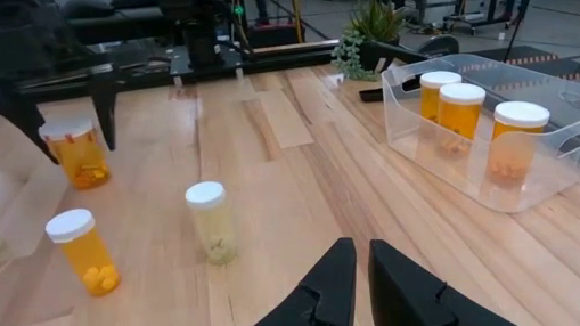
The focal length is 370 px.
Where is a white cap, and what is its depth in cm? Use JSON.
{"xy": [523, 114], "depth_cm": 33.2}
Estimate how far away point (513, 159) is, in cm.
31.0
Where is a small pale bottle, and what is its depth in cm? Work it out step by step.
Pixel: (207, 203)
Edges: (196, 228), (230, 217)
Size in the image = sqrt((230 - 196)^2 + (228 - 217)^2) = 36 px
Actual size: about 2.6 cm
Distance = focal length * actual size / size in the image = 370 * 2.6 / 36 = 26.7 cm
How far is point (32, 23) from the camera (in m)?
0.305
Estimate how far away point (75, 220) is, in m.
0.244
